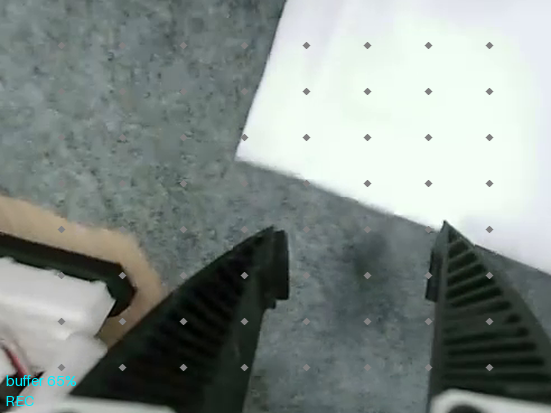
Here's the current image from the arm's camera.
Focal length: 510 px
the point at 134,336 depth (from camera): 96 millimetres
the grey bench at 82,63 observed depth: 133 millimetres
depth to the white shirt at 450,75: 123 millimetres
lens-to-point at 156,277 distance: 169 millimetres
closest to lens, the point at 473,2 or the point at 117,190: The point at 473,2
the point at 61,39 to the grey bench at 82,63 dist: 7 millimetres
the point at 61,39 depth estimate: 130 millimetres
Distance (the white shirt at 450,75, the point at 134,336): 93 millimetres
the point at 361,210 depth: 147 millimetres
